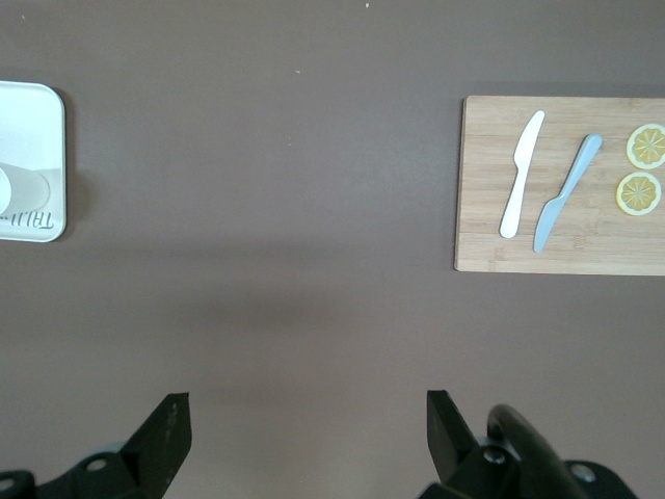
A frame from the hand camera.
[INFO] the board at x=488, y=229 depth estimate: 55.5 centimeters
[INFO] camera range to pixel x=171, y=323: 59.5 centimeters
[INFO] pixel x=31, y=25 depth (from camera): 54.6 centimeters
